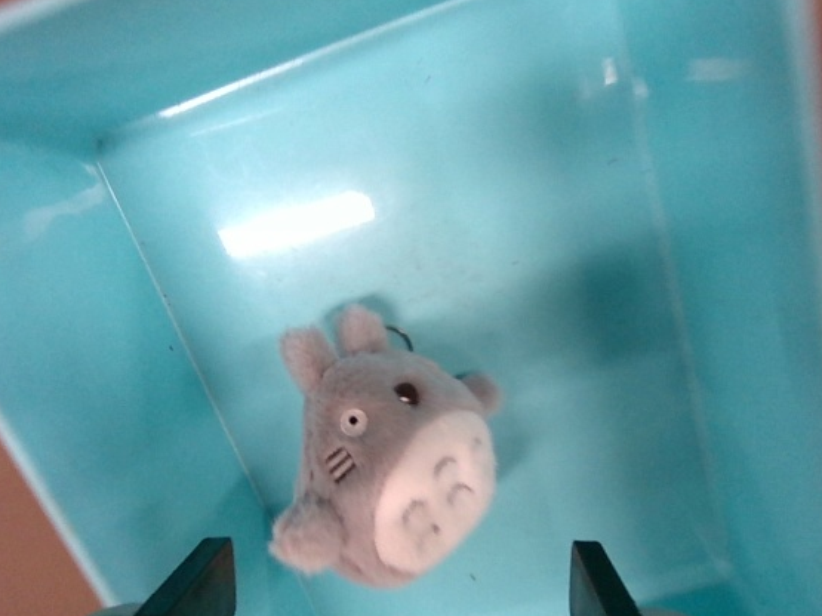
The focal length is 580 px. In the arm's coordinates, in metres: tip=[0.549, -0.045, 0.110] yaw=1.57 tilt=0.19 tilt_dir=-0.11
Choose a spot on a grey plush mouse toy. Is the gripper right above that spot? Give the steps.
Grey plush mouse toy: pixel (396, 483)
Where the gripper would land: (411, 500)
Error right in the image ≈ -0.005 m
Error up in the image ≈ 0.007 m
Image right, in the arm's axes = (cos(yaw), sin(yaw)) = (cos(1.57), sin(1.57)) = (0.001, 1.000)
Image up, in the arm's axes = (-sin(yaw), cos(yaw)) = (-1.000, 0.001)
Move = error right * image right + error up * image up = -0.005 * (0.001, 1.000) + 0.007 * (-1.000, 0.001) = (-0.007, -0.005) m
Goal = tip + move = (0.549, -0.045) + (-0.007, -0.005) = (0.542, -0.050) m
Distance to move = sqrt((-0.007)^2 + (-0.005)^2) = 0.009 m
Lined up (within 0.02 m)? 0.009 < 0.02, so yes
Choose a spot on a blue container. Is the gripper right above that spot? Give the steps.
Blue container: pixel (570, 187)
Where the gripper would land: (411, 500)
Error right in the image ≈ 0.065 m
Error up in the image ≈ 0.106 m
Image right, in the arm's axes = (cos(yaw), sin(yaw)) = (cos(1.57), sin(1.57)) = (0.001, 1.000)
Image up, in the arm's axes = (-sin(yaw), cos(yaw)) = (-1.000, 0.001)
Move = error right * image right + error up * image up = 0.065 * (0.001, 1.000) + 0.106 * (-1.000, 0.001) = (-0.106, 0.065) m
Goal = tip + move = (0.549, -0.045) + (-0.106, 0.065) = (0.443, 0.020) m
Distance to move = sqrt((-0.106)^2 + 0.065^2) = 0.124 m
Lined up (within 0.02 m)? 0.124 >= 0.02, so no
